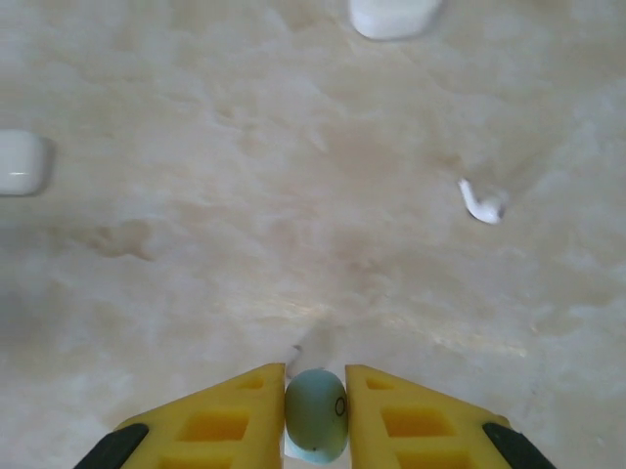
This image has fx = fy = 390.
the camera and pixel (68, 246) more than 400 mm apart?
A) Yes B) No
B
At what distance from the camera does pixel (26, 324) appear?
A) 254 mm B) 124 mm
A
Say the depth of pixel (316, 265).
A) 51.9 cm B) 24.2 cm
B
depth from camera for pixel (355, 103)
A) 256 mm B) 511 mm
A
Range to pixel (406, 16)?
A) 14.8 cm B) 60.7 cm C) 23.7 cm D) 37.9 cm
C
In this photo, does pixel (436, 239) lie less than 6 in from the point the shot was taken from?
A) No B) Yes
A
